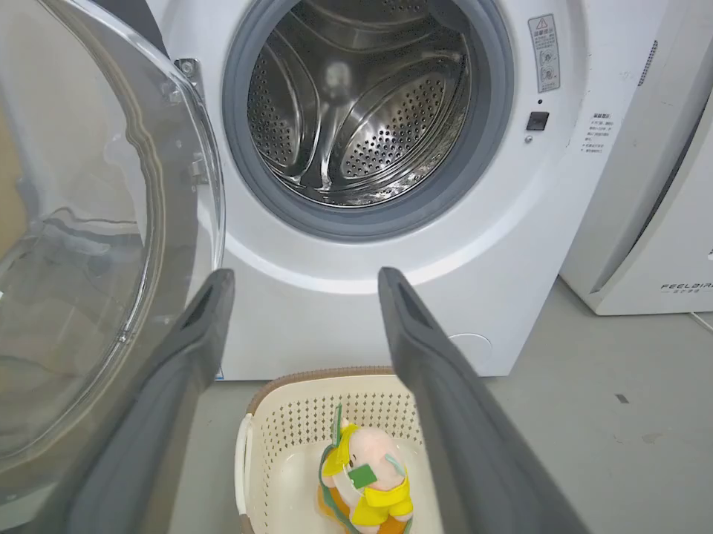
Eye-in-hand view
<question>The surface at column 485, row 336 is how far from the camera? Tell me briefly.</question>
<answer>About 0.638 metres from the camera.</answer>
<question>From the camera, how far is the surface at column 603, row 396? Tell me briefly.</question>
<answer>0.728 metres, roughly.</answer>
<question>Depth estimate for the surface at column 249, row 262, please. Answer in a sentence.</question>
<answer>It's 0.504 metres away.</answer>
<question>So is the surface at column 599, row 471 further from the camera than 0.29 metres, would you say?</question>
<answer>Yes.</answer>
